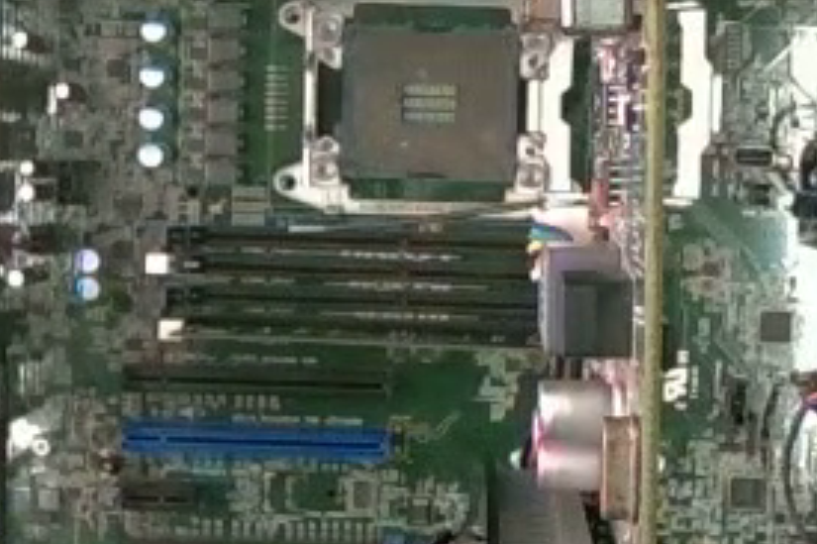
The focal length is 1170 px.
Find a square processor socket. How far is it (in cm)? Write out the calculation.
Location: (432, 99)
Edges: (344, 102), (519, 108)
Size in the image = √((519 − 344)² + (108 − 102)²) = 175 px
Physical size ≈ 5.9 cm
Distance from the camera = focal length × physical size ÷ size in the image = 1170 × 5.9 ÷ 175 = 39.4 cm
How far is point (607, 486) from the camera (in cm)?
13.1
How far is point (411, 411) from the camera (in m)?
0.401
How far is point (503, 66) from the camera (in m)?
0.392
